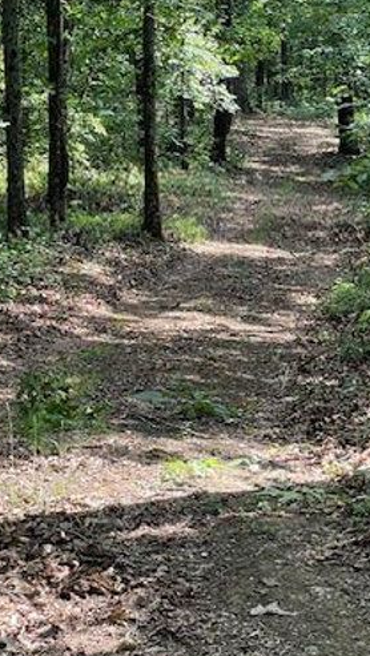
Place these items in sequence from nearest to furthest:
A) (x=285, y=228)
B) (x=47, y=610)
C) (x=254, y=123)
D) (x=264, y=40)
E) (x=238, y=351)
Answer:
(x=47, y=610), (x=238, y=351), (x=285, y=228), (x=264, y=40), (x=254, y=123)

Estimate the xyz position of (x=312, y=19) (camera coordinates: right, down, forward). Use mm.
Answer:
(3400, -8261, 26487)

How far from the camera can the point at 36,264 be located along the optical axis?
51.7ft

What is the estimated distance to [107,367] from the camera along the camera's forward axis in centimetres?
1183

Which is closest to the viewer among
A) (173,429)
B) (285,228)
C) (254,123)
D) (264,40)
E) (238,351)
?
(173,429)

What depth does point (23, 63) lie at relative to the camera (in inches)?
803

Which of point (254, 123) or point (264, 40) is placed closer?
point (264, 40)

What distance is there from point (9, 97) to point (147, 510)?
9.94 metres

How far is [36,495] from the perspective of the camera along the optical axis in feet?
26.2

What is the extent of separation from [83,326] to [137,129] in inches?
518

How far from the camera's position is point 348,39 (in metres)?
24.6

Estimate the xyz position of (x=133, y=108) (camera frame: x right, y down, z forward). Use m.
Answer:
(-1.29, -5.55, 25.11)

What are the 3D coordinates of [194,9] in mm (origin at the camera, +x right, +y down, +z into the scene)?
(195, -6215, 19363)

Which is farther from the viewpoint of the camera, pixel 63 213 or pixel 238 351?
pixel 63 213

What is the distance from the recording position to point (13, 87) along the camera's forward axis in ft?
52.3

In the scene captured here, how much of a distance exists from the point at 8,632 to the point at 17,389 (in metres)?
4.94

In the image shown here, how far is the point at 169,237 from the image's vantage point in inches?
800

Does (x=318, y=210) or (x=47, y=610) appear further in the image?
(x=318, y=210)

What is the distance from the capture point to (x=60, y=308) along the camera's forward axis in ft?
46.7

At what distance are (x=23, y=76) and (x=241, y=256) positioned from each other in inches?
225

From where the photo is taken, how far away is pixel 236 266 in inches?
734

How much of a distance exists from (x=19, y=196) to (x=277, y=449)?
8740 millimetres

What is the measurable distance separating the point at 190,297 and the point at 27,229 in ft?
10.2
